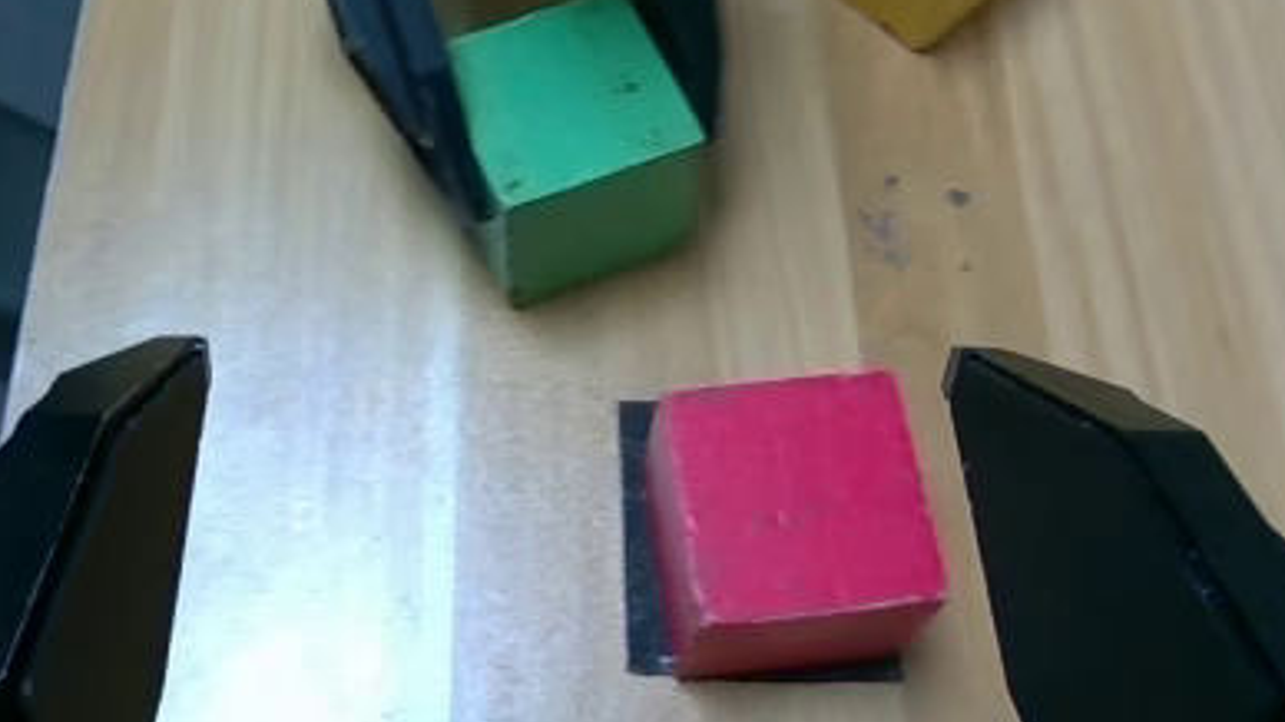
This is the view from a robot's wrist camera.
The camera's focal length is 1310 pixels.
Query: Which side of the green block at 577,117, left or right as the camera sees it, would you poke so that it slides closer to the red block at 799,558?
Result: left
Query: Which direction, left or right, should a viewer glance to move from the green block at 577,117 over to the red block at 799,558 in this picture?
Result: right
